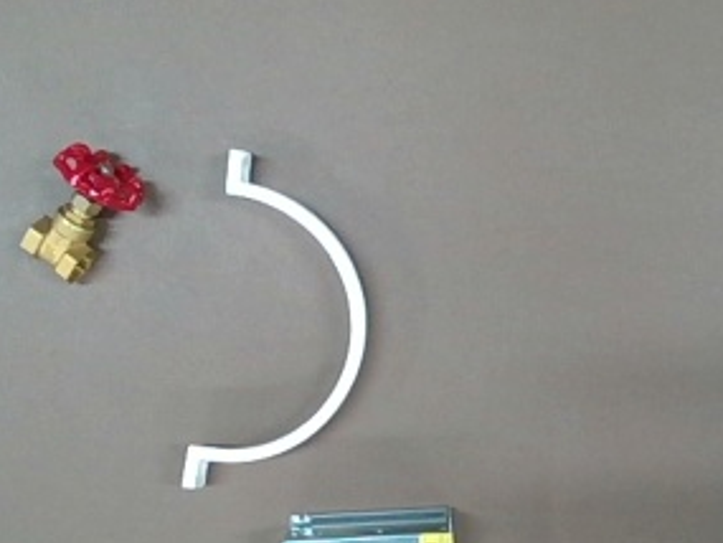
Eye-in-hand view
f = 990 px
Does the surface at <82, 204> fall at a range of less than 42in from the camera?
Yes.
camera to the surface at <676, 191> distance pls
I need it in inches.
22.5in.
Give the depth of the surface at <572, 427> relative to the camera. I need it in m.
0.577m.
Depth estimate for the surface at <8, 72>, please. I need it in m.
0.606m.
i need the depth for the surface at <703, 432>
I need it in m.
0.570m.
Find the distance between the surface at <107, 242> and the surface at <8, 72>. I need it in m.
0.113m.
